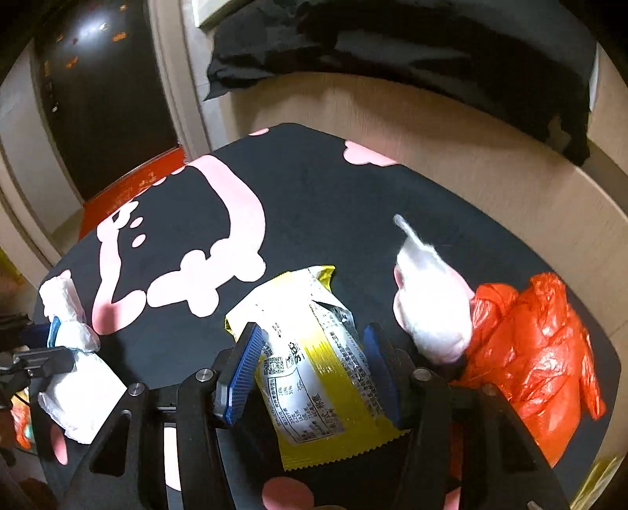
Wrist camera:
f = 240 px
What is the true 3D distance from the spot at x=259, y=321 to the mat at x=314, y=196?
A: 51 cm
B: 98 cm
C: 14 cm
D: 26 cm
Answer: C
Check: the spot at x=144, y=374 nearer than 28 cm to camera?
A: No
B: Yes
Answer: B
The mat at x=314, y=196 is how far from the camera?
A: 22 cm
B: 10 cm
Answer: A
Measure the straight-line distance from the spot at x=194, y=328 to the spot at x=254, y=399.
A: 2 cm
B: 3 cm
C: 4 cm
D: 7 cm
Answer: D
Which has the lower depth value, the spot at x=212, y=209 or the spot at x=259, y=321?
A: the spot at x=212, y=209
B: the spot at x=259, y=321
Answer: B
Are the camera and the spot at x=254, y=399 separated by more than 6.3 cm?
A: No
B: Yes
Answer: B
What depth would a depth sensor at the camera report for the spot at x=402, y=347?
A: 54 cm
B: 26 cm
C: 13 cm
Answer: C
